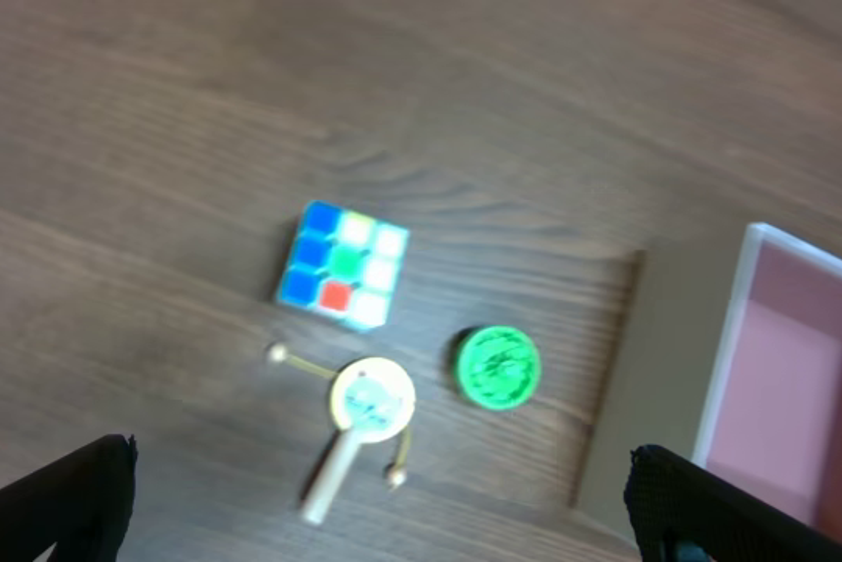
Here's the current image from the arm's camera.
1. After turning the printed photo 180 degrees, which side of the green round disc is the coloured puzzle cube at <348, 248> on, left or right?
Right
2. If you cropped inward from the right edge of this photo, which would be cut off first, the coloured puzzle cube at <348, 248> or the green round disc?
The green round disc
